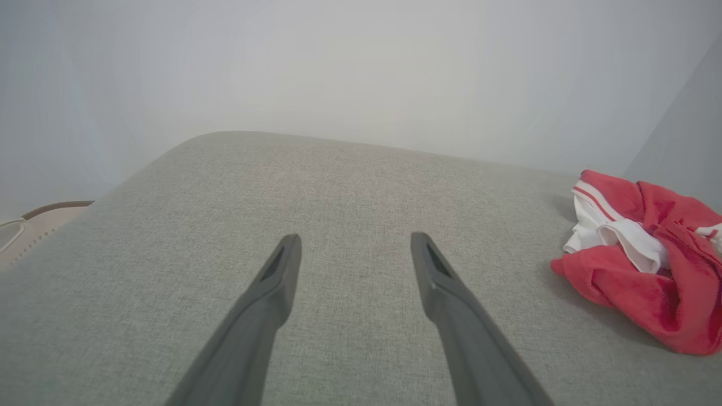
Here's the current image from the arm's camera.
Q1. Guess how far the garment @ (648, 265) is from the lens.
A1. Around 23.5 centimeters

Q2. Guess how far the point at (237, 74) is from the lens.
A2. Around 61.3 centimeters

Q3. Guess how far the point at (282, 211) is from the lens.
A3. Around 29.5 centimeters

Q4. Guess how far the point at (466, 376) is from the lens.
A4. Around 6.2 centimeters

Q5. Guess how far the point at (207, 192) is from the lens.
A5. Around 31.9 centimeters

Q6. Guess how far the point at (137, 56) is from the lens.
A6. Around 60.1 centimeters

